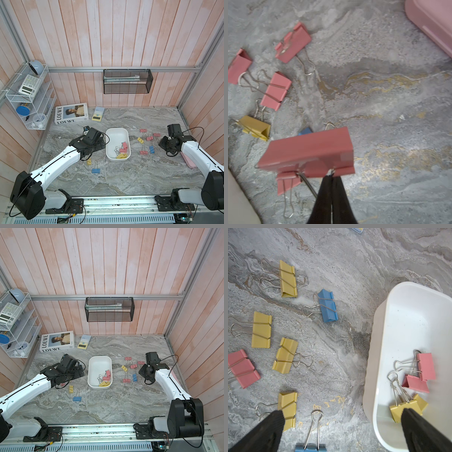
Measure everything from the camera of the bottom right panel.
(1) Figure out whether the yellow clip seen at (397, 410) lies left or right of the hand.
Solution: right
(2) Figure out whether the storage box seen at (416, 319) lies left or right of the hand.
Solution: right
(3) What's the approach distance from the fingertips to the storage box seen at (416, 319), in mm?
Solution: 207 mm
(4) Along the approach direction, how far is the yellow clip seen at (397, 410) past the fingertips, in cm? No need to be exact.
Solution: 9 cm
